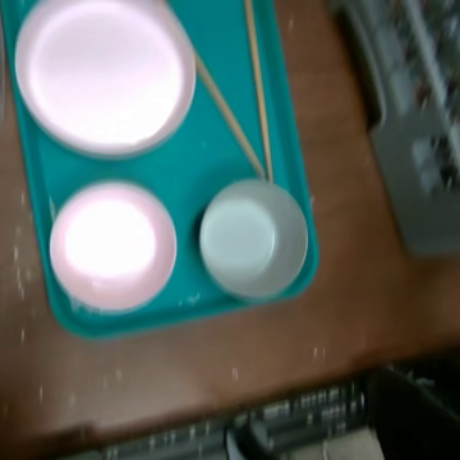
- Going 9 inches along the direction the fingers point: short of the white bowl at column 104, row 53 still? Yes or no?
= yes
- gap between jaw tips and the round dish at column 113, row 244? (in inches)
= 13.5
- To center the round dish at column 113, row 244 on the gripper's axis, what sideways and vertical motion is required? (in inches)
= 2.5 to the left, then 5.1 down
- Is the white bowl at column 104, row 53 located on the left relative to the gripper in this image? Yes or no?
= yes
